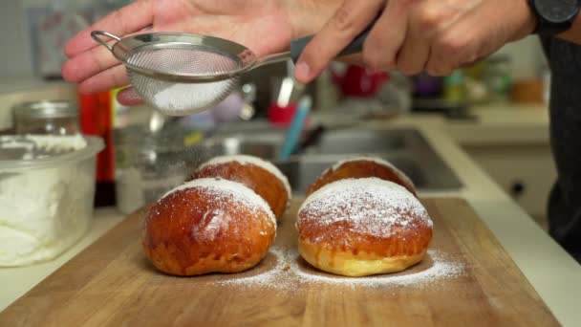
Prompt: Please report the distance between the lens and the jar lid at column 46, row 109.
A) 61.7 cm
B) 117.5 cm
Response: B

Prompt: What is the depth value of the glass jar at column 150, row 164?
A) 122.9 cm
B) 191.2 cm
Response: A

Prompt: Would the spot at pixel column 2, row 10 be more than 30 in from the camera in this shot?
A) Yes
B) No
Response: A

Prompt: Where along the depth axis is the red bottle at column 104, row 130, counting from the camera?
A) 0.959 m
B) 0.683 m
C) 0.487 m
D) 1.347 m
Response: D

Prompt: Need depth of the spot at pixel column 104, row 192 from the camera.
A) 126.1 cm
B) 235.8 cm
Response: A

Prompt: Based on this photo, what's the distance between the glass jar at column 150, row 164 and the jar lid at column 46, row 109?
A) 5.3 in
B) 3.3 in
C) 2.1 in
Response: A

